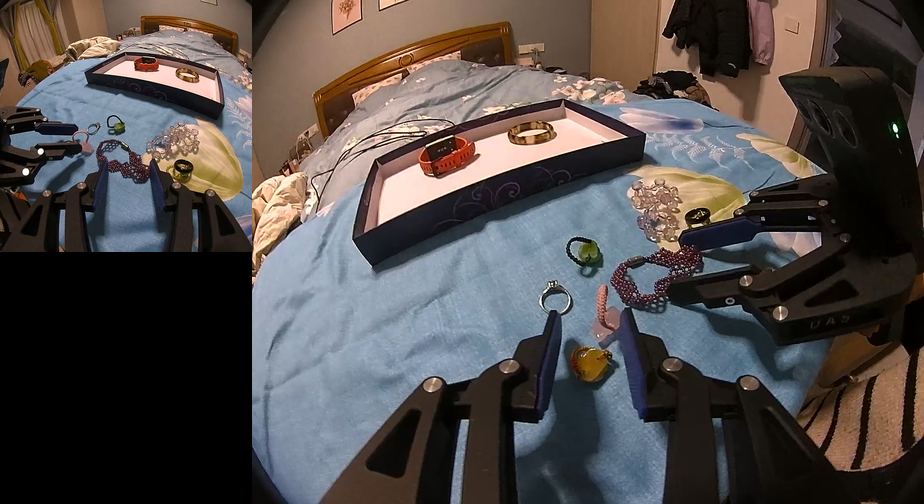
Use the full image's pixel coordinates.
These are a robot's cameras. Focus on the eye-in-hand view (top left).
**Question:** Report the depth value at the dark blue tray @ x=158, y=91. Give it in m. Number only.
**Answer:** 0.190

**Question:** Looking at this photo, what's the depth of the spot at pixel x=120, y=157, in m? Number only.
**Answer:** 0.137

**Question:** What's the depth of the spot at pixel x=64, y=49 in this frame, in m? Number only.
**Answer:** 1.936

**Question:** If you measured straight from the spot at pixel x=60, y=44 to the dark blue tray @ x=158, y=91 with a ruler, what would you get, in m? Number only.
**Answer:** 2.707

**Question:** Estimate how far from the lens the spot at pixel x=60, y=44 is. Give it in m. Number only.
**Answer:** 1.772

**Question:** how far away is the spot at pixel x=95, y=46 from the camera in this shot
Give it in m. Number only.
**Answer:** 0.779

